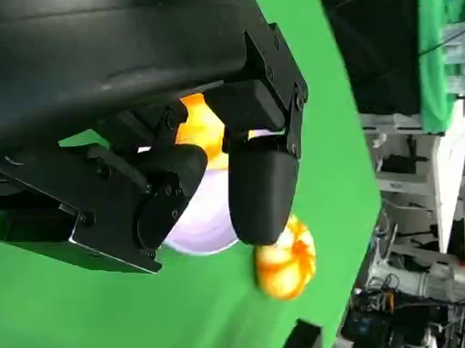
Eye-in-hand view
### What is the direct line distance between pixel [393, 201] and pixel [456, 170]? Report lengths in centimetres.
173

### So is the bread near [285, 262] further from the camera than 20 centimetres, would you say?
Yep.

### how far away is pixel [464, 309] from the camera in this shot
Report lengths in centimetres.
239

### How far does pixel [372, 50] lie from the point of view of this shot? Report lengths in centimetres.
89

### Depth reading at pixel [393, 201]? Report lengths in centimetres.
301

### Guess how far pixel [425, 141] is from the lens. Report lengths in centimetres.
304

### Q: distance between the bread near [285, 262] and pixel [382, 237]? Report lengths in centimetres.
278

